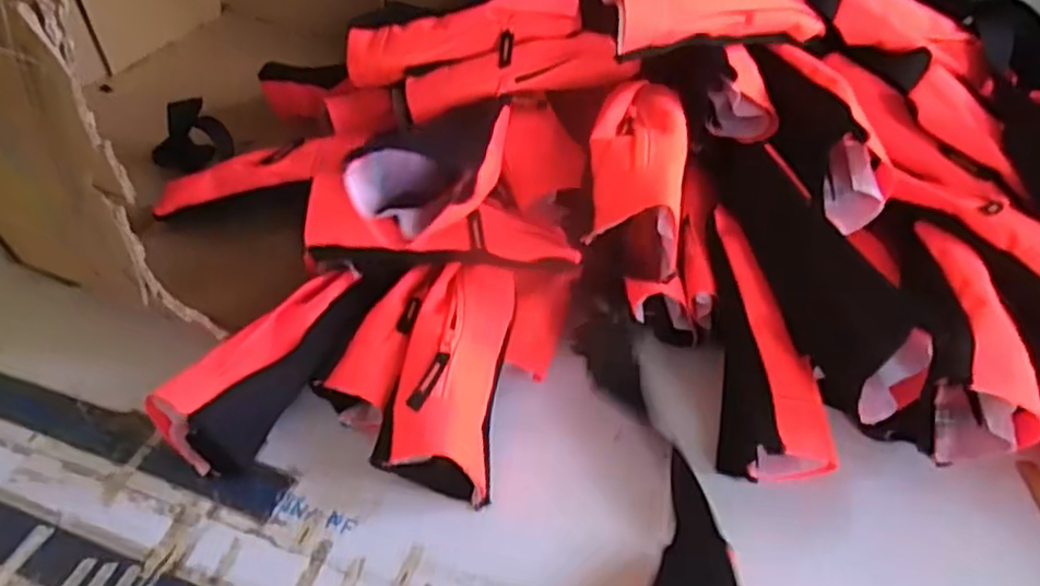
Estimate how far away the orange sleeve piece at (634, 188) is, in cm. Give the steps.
Endpoints: (644, 80), (626, 276)
Actual size ~ 15.3 cm
Size in the image = sqrt((644 - 626)**2 + (276 - 80)**2) = 197 px
Focal length ~ 740 px
Depth = focal length * actual size / size in the image = 740 * 15.3 / 197 = 57.5 cm
